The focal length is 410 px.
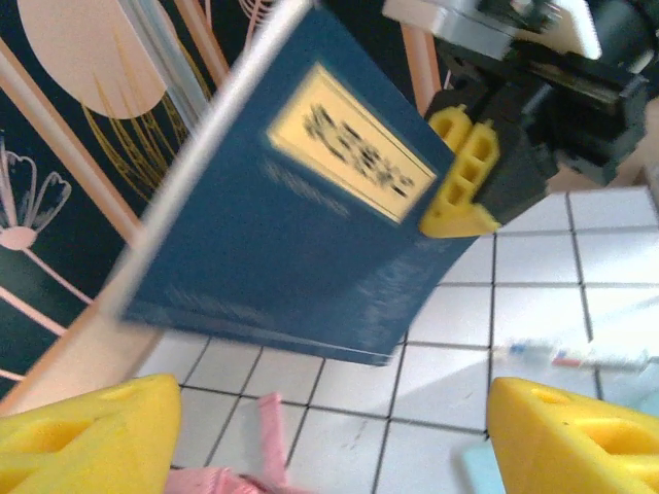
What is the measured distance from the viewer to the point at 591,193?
600mm

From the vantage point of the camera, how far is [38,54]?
55.0 centimetres

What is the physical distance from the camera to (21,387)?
51.0 centimetres

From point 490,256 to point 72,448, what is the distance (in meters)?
0.576

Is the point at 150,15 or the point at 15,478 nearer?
the point at 15,478

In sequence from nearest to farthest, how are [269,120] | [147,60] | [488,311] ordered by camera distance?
[269,120] < [488,311] < [147,60]

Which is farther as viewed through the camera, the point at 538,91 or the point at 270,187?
the point at 538,91

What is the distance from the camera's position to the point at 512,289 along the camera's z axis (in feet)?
1.695

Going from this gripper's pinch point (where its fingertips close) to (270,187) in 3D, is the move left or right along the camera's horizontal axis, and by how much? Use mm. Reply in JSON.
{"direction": "left", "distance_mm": 23}

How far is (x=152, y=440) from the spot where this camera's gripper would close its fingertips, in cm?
3.9

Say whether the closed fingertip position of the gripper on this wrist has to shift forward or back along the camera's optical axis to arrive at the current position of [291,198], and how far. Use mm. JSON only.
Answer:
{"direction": "forward", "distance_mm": 68}

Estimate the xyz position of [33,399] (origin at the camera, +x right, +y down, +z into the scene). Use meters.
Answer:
(-0.381, 0.195, 0.522)

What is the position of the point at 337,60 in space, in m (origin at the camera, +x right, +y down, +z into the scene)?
(0.003, -0.065, 0.140)

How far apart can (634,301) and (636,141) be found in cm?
35.7

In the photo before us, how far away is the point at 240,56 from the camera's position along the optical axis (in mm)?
710

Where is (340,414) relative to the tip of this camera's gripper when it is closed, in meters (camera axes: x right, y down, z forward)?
(0.013, 0.154, 0.370)

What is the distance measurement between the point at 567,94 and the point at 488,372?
34.2 centimetres

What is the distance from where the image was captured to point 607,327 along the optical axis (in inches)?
17.28

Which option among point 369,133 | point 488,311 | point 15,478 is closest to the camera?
point 15,478

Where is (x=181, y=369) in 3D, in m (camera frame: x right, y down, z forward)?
(-0.214, 0.177, 0.596)

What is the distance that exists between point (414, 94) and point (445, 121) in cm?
48.9

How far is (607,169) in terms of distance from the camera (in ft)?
0.637

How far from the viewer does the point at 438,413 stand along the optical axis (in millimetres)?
429

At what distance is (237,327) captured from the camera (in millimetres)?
179

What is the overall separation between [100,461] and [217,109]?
0.348 feet

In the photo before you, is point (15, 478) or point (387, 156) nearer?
point (15, 478)

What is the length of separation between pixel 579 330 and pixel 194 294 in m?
0.446
